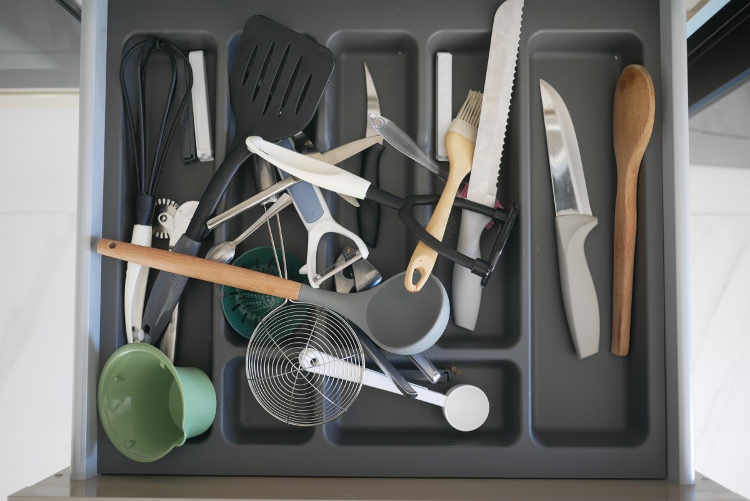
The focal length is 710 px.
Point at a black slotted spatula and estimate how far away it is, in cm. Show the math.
Position in the image: (259, 110)
Opposite edges: (147, 339), (297, 34)
Size in pixels = √((297 - 147)² + (339 - 34)²) = 340 px
Actual size ≈ 34.3 cm
Depth = focal length × actual size / size in pixels = 710 × 34.3 / 340 = 71.6 cm
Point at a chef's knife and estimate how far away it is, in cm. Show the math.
Position in the image: (570, 223)
Opposite edges: (546, 82), (586, 356)
Size in pixels = √((586 - 546)² + (356 - 82)²) = 277 px
Actual size ≈ 28.0 cm
Depth = focal length × actual size / size in pixels = 710 × 28.0 / 277 = 71.8 cm
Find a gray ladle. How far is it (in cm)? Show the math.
Position in the image: (364, 308)
Opposite edges: (97, 247), (445, 326)
Size in pixels = √((445 - 97)² + (326 - 247)²) = 357 px
Actual size ≈ 34.6 cm
Depth = focal length × actual size / size in pixels = 710 × 34.6 / 357 = 68.8 cm
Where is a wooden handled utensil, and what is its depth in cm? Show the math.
Position in the image: (626, 199)
Opposite edges: (619, 354), (635, 64)
Size in pixels = √((635 - 619)² + (354 - 64)²) = 290 px
Actual size ≈ 28.7 cm
Depth = focal length × actual size / size in pixels = 710 × 28.7 / 290 = 70.3 cm
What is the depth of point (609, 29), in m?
0.714
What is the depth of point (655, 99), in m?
0.698
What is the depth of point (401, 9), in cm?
72.3
